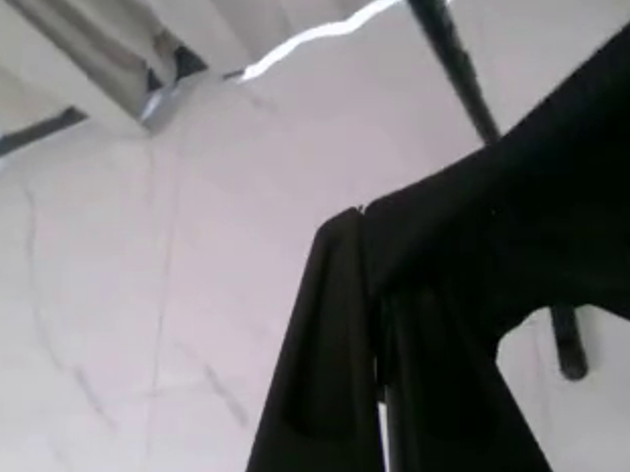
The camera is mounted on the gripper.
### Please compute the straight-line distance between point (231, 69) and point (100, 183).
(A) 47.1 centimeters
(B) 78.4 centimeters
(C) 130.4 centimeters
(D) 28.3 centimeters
A

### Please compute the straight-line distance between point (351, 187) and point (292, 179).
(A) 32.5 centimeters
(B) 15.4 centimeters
B

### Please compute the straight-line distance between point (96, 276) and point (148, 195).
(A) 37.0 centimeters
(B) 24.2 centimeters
B

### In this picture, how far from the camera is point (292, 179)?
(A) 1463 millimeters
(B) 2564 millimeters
A

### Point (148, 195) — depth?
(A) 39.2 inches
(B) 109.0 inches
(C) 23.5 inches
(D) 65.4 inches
D

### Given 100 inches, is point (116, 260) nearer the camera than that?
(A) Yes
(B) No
A

